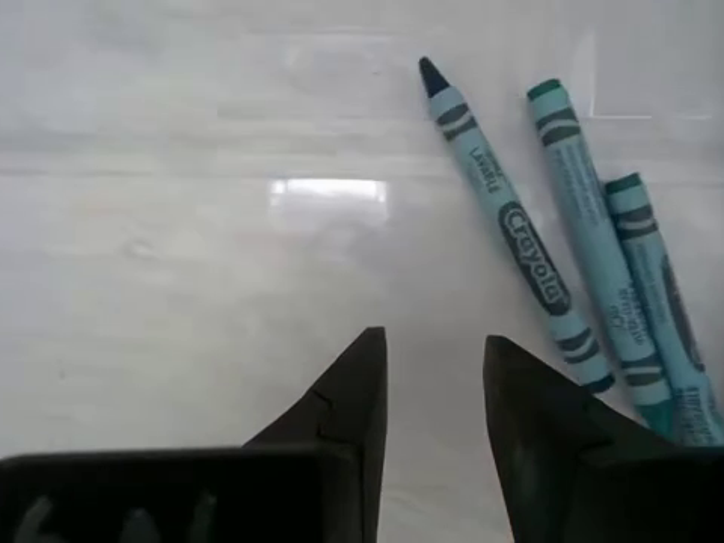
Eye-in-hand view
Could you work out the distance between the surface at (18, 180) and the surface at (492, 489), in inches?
6.3 inches

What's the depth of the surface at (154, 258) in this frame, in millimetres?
141 millimetres

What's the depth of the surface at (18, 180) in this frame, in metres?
0.147 metres

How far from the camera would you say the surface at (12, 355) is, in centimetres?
14.8 centimetres

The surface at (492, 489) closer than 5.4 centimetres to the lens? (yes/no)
no

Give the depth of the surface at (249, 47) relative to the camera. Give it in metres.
0.136 metres

